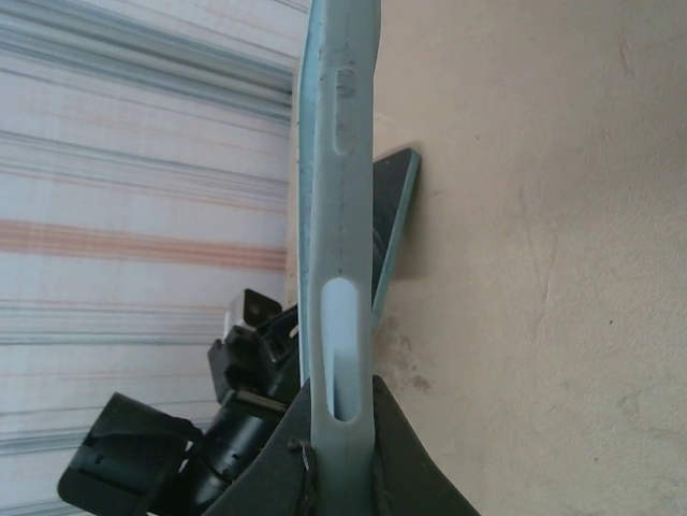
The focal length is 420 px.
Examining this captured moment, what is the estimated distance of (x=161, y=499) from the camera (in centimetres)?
25.9

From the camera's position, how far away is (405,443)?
6.4 centimetres

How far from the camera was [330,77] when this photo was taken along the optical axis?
73mm

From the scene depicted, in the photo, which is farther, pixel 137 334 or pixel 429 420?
pixel 137 334

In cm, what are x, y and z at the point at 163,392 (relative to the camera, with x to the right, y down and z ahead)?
(-22.0, 17.1, 52.3)

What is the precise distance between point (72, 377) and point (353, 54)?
1.776ft

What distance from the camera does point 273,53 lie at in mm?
576

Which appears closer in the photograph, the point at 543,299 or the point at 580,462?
the point at 580,462

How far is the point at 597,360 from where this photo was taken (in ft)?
0.62

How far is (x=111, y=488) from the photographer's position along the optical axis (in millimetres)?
231

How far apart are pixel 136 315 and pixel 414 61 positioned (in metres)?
0.43

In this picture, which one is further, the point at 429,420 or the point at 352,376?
the point at 429,420

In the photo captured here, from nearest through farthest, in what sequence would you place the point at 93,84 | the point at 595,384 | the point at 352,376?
the point at 352,376, the point at 595,384, the point at 93,84

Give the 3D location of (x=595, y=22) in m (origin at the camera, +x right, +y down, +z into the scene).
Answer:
(0.123, -0.113, 0.203)

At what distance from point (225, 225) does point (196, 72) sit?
212 mm

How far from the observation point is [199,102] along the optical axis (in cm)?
58.8

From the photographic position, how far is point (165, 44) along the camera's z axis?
21.44 inches

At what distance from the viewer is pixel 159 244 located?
0.54 metres

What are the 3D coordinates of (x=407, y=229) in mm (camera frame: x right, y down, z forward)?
(51, -20, 323)

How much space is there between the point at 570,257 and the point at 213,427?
0.814 feet

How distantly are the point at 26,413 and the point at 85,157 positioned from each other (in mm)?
299

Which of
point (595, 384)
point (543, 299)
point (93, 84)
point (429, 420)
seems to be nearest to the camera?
point (595, 384)

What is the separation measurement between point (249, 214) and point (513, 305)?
0.44 meters
